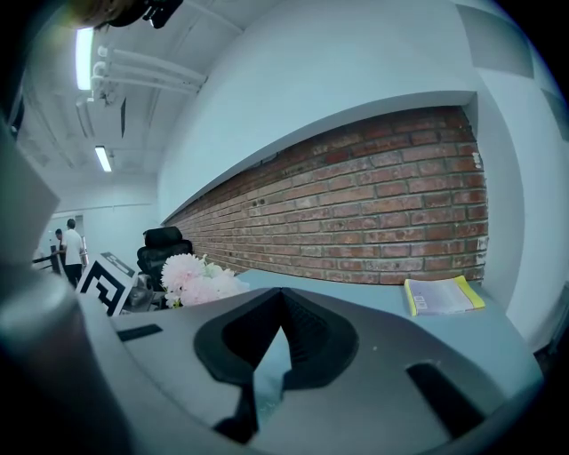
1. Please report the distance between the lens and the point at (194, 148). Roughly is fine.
1095mm
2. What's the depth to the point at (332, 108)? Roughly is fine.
371mm
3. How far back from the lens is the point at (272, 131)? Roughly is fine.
532mm
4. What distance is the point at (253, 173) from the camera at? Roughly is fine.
812mm
